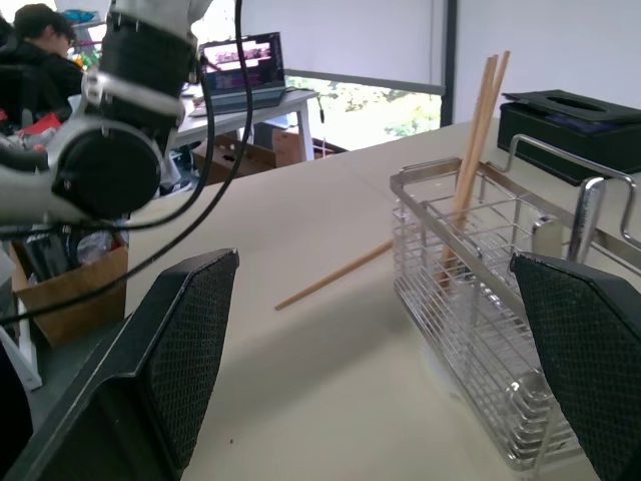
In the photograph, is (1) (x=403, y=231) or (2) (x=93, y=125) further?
(1) (x=403, y=231)

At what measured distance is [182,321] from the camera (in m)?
0.068

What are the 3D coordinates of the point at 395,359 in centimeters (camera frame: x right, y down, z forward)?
(6.8, 10.5, 34.6)

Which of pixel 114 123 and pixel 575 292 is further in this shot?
pixel 114 123

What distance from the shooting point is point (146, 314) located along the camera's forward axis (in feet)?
0.218

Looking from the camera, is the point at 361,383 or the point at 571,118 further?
the point at 571,118

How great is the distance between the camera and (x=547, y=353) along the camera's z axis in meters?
0.085

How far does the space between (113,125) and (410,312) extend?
300 millimetres

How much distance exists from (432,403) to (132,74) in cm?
31.9

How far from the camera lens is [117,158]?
0.252m

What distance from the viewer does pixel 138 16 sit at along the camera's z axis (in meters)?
0.246

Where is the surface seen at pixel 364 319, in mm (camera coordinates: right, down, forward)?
(46, 79, 393)

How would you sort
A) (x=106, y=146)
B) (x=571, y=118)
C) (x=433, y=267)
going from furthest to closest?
(x=571, y=118) → (x=433, y=267) → (x=106, y=146)

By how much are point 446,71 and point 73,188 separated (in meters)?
1.155

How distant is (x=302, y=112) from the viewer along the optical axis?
1.298 m

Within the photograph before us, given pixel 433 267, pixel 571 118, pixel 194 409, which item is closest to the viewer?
pixel 194 409

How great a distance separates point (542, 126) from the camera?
0.633 metres

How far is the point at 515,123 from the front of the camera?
0.684 meters

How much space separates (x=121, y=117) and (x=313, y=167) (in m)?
0.513

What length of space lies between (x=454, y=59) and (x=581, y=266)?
4.008 feet

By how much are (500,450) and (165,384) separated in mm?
285

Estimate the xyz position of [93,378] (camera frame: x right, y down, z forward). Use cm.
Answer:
(-3.2, 2.0, 5.6)

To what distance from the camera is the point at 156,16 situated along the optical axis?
249 millimetres
